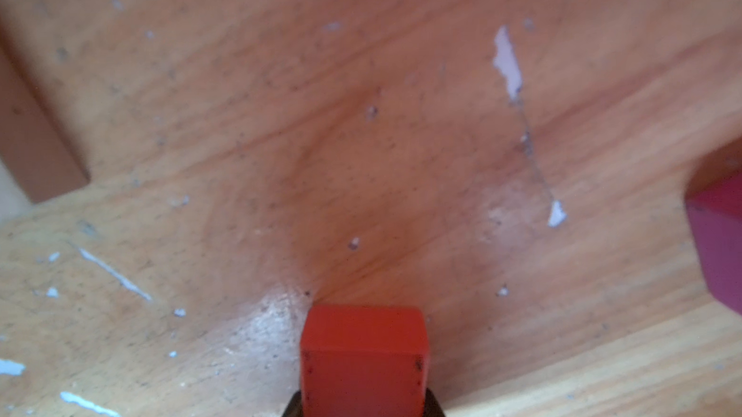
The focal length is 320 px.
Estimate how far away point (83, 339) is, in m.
0.094
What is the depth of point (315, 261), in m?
0.082
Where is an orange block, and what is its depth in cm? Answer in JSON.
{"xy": [365, 350], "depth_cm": 7.2}
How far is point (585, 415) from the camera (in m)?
0.098
